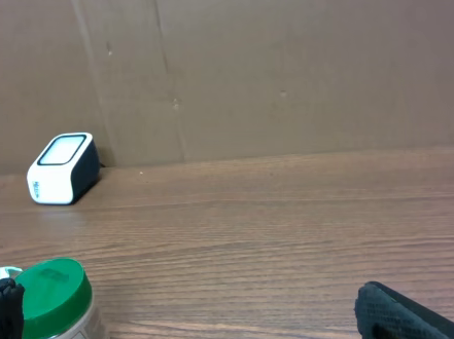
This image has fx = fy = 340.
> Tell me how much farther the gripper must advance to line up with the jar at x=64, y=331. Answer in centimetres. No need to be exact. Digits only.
10
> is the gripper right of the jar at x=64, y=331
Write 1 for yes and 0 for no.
1
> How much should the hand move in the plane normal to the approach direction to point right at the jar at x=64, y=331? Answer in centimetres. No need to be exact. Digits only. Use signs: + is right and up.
-10, -14
